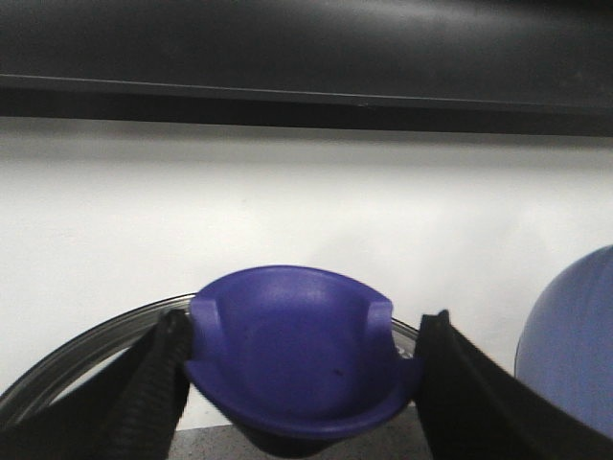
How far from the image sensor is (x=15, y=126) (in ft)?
1.006

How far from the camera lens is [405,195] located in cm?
39.5

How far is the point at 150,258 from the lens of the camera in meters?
0.361

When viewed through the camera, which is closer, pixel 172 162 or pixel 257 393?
pixel 257 393

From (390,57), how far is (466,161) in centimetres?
14.3

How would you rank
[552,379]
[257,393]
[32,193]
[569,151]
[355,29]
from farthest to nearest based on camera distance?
[569,151]
[32,193]
[355,29]
[552,379]
[257,393]

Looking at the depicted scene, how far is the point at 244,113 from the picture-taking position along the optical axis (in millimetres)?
276

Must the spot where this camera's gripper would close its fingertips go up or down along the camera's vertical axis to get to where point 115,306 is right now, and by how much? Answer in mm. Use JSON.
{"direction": "down", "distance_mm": 41}

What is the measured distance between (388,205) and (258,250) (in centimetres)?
11.5

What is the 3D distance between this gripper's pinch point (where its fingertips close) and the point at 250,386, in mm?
17

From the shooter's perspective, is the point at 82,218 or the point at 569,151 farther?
the point at 569,151

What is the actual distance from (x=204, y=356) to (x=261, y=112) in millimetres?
187

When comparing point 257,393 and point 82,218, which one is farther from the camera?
point 82,218

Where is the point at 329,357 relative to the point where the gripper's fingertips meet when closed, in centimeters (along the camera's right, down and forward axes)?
(0.7, 0.8, 1.5)

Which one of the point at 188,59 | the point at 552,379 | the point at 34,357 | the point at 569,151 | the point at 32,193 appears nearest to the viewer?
the point at 552,379

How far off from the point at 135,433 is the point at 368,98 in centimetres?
23.9

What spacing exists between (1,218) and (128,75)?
0.499 ft

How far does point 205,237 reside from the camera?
0.366m

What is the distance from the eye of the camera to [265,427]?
9.4cm

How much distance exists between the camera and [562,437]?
0.224 ft

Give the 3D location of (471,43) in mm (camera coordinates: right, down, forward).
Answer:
(106, -108, 307)

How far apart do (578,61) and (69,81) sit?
323 mm

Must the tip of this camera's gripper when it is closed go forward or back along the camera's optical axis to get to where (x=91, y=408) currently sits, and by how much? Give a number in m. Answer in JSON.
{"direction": "back", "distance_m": 0.047}

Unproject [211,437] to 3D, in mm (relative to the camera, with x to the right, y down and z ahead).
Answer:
(-88, 209, 439)

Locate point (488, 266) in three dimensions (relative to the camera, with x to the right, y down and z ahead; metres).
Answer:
(0.171, 0.052, 0.446)

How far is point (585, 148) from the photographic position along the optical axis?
421 millimetres

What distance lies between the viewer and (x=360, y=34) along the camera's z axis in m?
0.289
